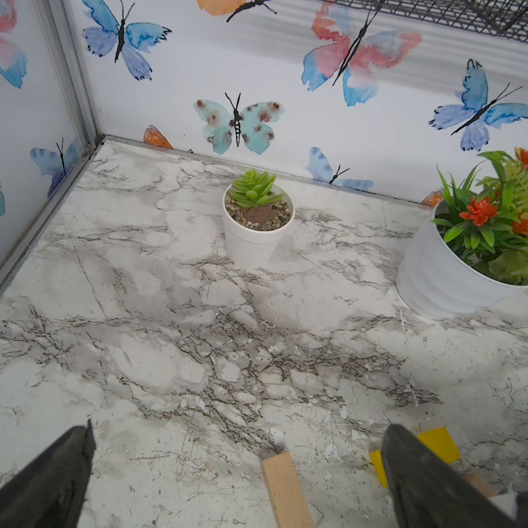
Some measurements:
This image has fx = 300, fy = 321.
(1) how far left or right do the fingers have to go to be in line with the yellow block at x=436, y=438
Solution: 21.9 centimeters to the right
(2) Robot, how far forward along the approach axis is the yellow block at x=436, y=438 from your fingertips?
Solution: 14.2 centimeters
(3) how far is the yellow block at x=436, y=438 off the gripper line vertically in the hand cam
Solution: 20.5 centimeters down
